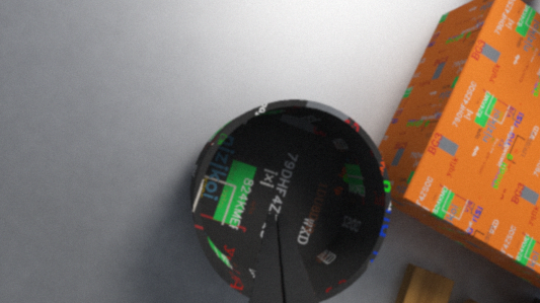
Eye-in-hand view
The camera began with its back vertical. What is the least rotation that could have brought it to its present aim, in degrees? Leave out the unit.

76

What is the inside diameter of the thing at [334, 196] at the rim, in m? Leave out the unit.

0.100

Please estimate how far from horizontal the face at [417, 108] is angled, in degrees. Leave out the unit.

90

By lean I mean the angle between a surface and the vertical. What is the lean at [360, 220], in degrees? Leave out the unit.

1

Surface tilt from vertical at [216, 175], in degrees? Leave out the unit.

90

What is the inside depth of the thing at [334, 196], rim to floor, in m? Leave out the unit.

0.045

